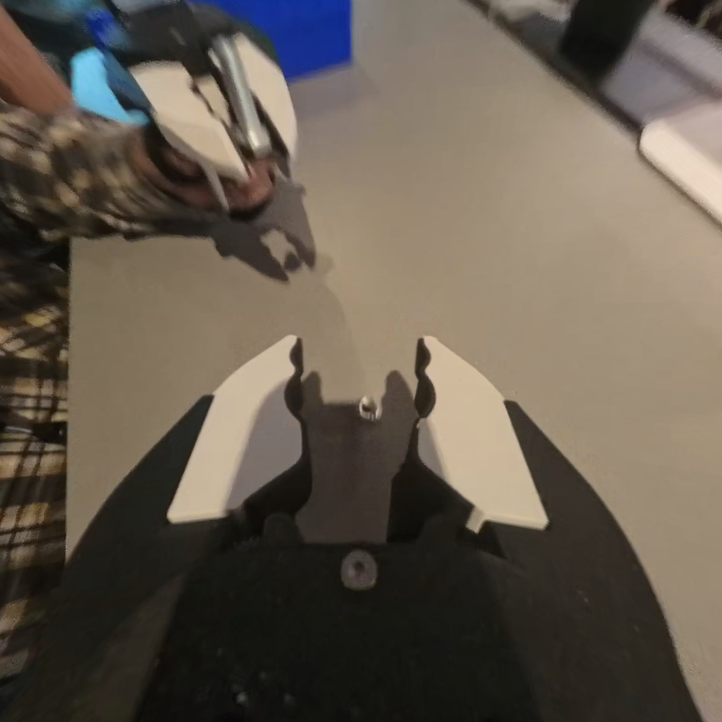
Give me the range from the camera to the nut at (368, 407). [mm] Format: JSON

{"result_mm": 225}

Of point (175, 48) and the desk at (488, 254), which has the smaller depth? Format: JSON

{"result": "point (175, 48)"}

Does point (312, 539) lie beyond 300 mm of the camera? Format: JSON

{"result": false}

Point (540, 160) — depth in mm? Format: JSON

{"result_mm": 307}

